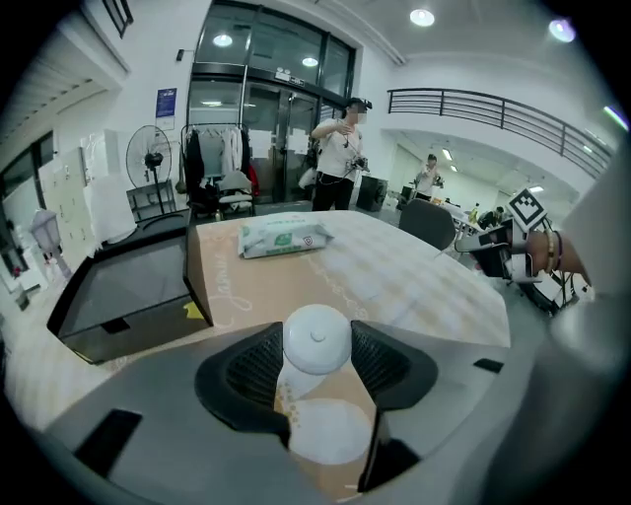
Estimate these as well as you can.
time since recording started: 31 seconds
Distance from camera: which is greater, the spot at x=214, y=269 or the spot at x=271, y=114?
The spot at x=271, y=114
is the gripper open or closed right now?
it's partly open, with its jaws apart on either side of a round white object.
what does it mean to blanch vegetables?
boil briefly, then cool in ice water
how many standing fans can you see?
just one
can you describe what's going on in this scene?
a black gripper is over a table, with a round white object between its jaws and a dark open box and a white and green packet nearby. behind the table is a bright room with glass doors, a clothes rack, a fan and people standing around. another gripper-like device with a black and white marker is held up on the right.
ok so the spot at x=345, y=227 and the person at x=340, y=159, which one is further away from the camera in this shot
The person at x=340, y=159
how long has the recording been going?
31 seconds
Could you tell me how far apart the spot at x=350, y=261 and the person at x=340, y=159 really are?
About 1.399m
